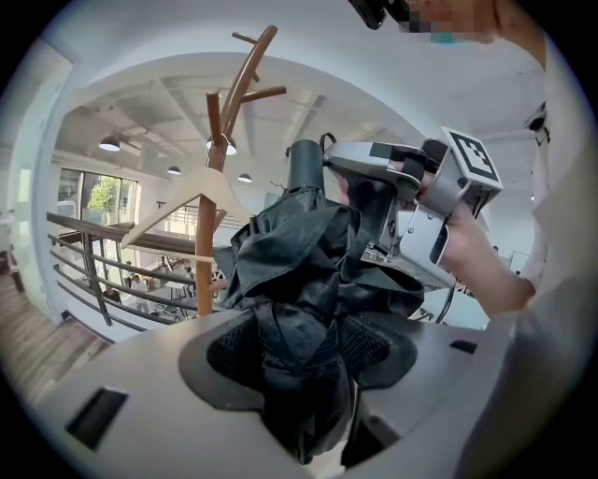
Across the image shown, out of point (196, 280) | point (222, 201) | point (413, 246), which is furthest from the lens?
point (196, 280)

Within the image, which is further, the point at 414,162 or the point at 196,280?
the point at 196,280

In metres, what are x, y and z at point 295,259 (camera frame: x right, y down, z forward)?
(-0.002, 0.012, 0.076)

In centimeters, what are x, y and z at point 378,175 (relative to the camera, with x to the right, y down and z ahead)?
(7.9, -6.2, 12.3)

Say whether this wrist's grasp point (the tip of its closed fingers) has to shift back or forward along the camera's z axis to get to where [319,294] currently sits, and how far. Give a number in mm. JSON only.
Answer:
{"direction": "back", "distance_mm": 36}

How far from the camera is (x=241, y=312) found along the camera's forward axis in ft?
0.242

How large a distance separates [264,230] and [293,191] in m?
0.037

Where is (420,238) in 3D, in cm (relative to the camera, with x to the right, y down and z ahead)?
(10.1, 0.0, 9.7)

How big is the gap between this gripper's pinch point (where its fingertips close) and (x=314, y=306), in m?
0.041

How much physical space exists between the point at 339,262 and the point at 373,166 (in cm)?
10.2

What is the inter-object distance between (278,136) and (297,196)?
16.043 feet

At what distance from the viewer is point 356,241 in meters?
0.084

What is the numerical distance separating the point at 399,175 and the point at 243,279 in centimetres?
15.2

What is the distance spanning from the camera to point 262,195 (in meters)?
6.057

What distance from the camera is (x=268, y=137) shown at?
389.2cm

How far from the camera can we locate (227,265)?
0.329 feet

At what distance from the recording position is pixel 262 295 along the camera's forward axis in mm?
78

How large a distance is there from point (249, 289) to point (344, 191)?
6.19 inches

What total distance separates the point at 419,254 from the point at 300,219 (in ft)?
0.338

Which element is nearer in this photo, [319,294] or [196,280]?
[319,294]

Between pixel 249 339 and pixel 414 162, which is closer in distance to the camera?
pixel 249 339

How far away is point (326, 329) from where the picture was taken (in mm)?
73

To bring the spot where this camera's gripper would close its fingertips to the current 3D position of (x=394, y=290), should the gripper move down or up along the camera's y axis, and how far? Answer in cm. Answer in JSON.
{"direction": "up", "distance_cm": 2.1}

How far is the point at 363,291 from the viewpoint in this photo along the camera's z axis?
0.251ft

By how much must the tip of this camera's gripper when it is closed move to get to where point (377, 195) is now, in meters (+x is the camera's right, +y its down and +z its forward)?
(0.081, -0.101, 0.036)

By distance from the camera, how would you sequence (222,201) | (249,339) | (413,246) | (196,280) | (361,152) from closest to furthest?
(249,339)
(413,246)
(361,152)
(222,201)
(196,280)

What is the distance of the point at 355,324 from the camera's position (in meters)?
0.067
